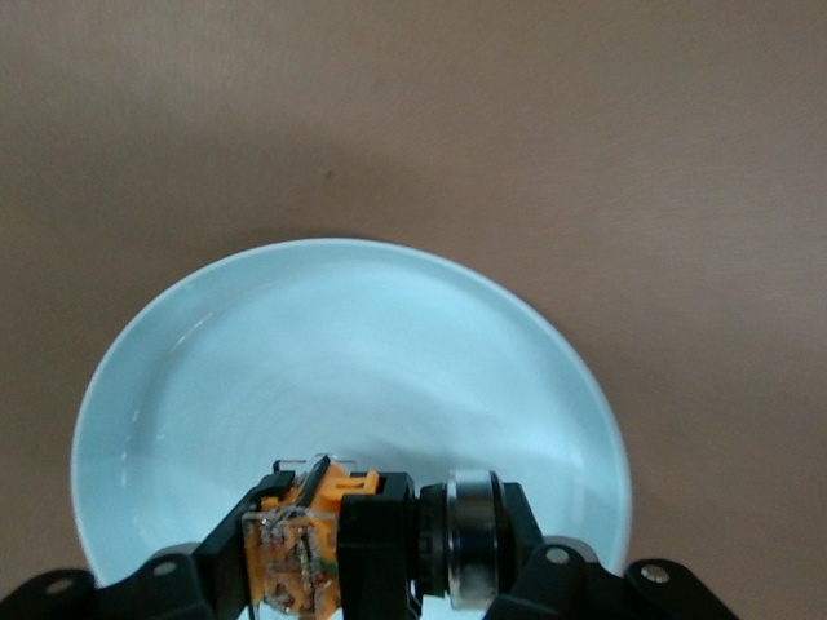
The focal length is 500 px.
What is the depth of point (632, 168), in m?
0.151
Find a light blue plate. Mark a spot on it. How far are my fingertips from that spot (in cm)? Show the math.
Where the fingertips would meet: pixel (386, 504), depth: about 16.4 cm
Light blue plate: pixel (375, 354), depth: about 16.5 cm
Forward = object depth - fingertip depth = 16.5 - 16.4 = 0.1 cm
Right of the fingertips: about -0.4 cm
Down from the fingertips: about -4.9 cm
Total distance = sqrt(forward^2 + right^2 + down^2) = sqrt(0.1^2 + (-0.4)^2 + (-4.9)^2) = 4.9 cm
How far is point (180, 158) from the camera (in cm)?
15.7
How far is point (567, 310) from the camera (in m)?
0.162
